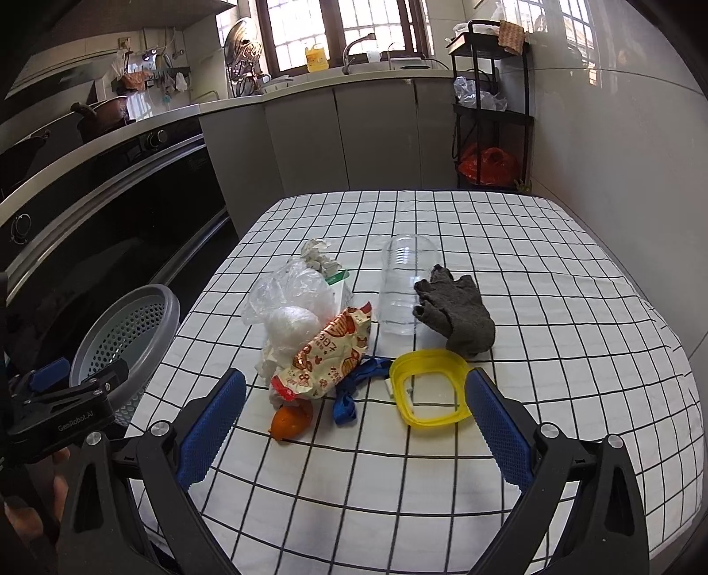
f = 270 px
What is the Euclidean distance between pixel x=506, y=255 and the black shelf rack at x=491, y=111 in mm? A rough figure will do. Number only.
634
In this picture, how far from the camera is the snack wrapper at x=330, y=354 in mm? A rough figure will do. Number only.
208
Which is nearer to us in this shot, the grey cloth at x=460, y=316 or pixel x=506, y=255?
grey cloth at x=460, y=316
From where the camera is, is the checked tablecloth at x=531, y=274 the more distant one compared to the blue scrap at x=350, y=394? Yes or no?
Yes.
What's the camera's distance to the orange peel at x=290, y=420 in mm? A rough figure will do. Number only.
199
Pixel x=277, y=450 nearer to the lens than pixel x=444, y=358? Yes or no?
Yes.
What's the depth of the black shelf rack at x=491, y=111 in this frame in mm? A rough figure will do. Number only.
620
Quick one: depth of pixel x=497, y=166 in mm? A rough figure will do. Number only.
755
